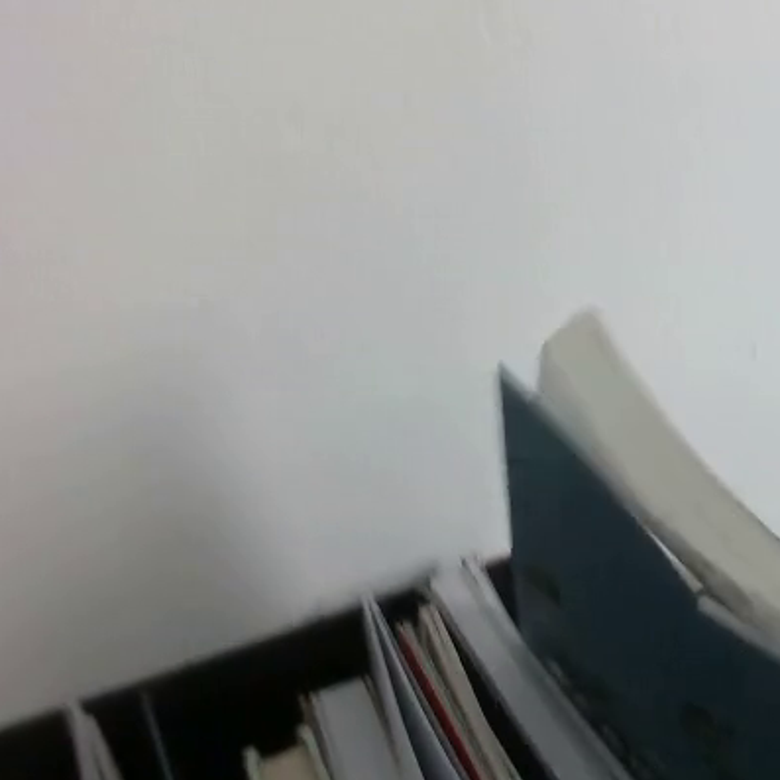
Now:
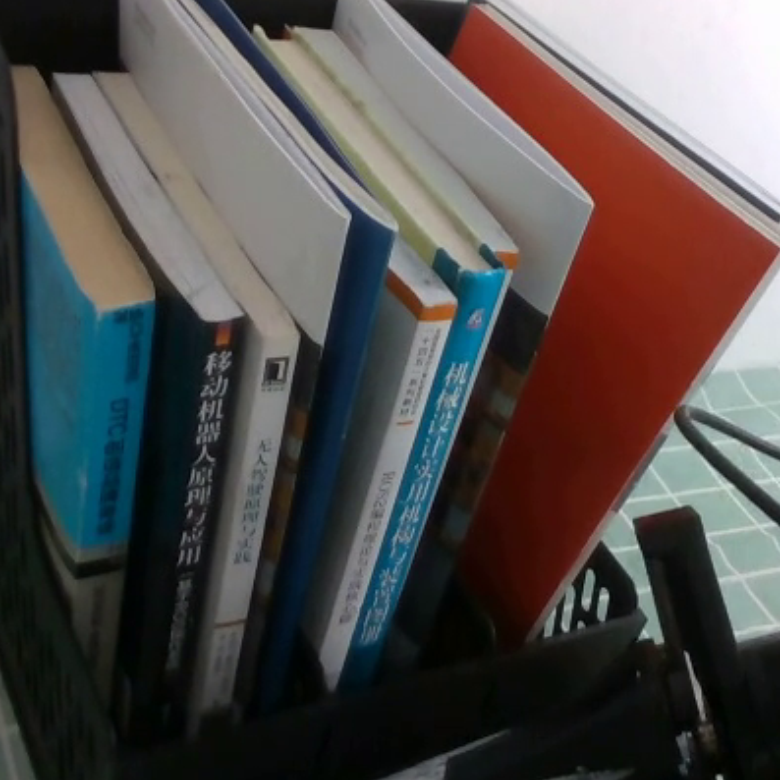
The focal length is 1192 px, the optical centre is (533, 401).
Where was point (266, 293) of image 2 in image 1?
out of view
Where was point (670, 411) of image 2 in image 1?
out of view
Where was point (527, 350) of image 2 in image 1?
out of view
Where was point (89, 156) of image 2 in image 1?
out of view
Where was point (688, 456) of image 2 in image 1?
out of view
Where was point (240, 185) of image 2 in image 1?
out of view
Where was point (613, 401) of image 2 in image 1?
out of view
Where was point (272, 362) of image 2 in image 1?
out of view
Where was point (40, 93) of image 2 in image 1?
out of view
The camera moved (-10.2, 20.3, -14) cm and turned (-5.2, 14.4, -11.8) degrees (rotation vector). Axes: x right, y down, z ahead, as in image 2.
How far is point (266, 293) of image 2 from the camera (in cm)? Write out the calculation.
Match in image 1: out of view, so can't triangulate
Depth by eye ≈ 39.5 cm
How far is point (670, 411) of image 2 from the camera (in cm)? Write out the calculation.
Match in image 1: out of view, so can't triangulate
Depth by eye ≈ 48.7 cm
